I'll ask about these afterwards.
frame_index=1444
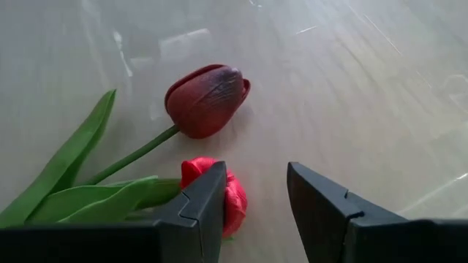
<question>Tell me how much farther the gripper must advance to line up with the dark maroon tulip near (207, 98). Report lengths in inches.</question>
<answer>0.5 in.</answer>
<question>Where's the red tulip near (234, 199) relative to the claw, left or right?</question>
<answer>Left.</answer>
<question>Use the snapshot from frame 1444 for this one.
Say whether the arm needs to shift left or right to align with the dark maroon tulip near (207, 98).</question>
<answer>Left.</answer>
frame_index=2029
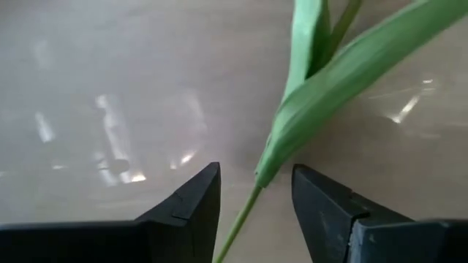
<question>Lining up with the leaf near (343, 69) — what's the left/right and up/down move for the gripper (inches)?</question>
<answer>1.0 in to the right / 1.9 in up.</answer>
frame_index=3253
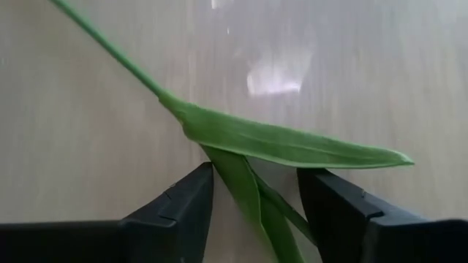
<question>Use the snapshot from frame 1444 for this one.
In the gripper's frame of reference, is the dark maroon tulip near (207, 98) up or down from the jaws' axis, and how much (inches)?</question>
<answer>1.2 in up.</answer>
